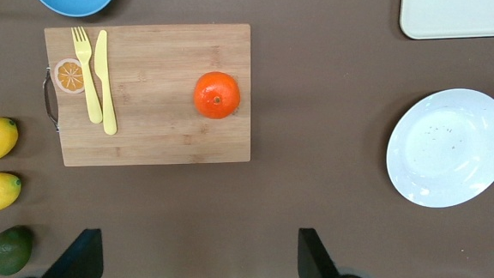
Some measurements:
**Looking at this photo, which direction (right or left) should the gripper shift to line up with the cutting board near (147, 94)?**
left

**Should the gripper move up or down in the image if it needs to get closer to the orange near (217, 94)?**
up

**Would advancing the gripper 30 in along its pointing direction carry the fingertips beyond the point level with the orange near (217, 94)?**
yep

